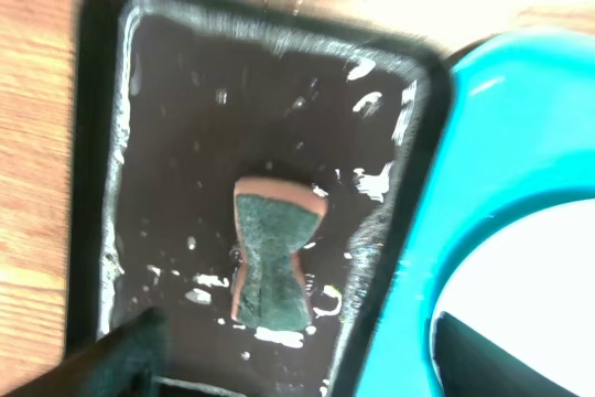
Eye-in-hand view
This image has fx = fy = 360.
From the look of it, the sponge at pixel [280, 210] is 20.3 centimeters from the camera.
From the look of it, the black tray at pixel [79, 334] is 23.6 centimeters from the camera.
You point straight at the black tray after moving 14.4 centimeters left and 11.3 centimeters down.
The sideways correction needed to align the end effector with the sponge is 0.9 centimeters left.
